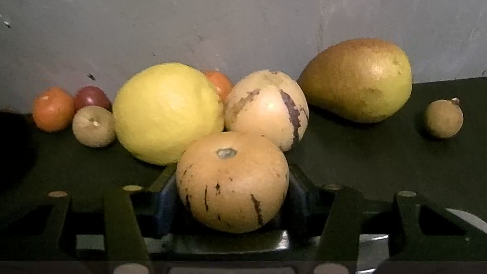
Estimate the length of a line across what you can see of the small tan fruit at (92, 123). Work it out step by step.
Actual span ≈ 2.6 cm
Opposite edges: (90, 105), (95, 148)
Apparent span = sqrt((95 - 90)^2 + (148 - 105)^2) = 43 px
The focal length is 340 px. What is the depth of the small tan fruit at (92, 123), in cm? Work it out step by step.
Distance = focal length * actual span / apparent span = 340 * 2.6 / 43 = 20.6 cm
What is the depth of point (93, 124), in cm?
19.1
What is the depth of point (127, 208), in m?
0.09
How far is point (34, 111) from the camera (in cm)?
20.5
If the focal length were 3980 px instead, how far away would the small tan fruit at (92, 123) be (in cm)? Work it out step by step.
Distance = focal length * actual span / apparent span = 3980 * 2.6 / 43 = 240.7 cm
